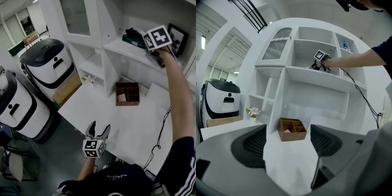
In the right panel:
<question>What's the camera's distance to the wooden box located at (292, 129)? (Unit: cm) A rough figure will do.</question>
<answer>About 42cm</answer>
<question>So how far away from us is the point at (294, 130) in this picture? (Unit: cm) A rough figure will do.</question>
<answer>About 39cm</answer>
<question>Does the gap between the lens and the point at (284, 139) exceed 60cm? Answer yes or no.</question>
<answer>No</answer>
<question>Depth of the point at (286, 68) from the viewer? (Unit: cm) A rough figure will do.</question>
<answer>About 39cm</answer>
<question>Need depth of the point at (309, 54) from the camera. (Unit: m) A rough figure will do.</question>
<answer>About 0.54m</answer>
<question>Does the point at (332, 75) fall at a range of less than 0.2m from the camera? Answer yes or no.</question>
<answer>No</answer>
